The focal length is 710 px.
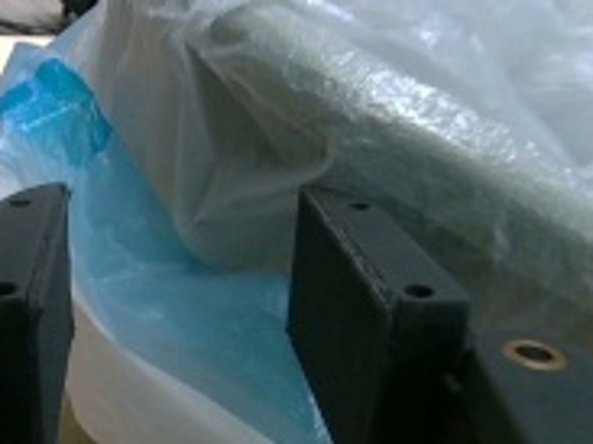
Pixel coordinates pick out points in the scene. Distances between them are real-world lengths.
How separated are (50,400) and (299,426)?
0.057 m

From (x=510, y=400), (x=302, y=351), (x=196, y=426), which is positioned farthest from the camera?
(x=196, y=426)

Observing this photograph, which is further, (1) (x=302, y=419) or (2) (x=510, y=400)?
(1) (x=302, y=419)

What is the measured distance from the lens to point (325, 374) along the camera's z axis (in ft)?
0.323

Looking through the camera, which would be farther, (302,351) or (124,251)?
(124,251)

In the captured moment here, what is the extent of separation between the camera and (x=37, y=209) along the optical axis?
0.318 feet

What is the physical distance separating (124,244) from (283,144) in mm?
41

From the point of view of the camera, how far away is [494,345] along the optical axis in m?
0.082

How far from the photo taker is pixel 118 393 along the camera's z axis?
13.4 centimetres

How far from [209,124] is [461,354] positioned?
0.060 metres

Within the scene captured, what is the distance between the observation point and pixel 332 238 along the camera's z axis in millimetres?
96

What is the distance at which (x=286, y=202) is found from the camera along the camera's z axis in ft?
0.403

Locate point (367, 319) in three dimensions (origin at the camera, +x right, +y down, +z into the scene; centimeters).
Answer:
(0.8, 1.1, 8.5)

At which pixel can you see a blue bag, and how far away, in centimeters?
(186, 315), 13.1 centimeters

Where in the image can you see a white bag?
(458, 85)

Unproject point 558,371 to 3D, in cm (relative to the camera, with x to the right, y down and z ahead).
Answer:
(2.6, 1.5, 7.8)

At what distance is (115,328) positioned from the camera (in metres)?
0.131

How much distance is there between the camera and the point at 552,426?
69 mm

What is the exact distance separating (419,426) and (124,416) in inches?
2.81
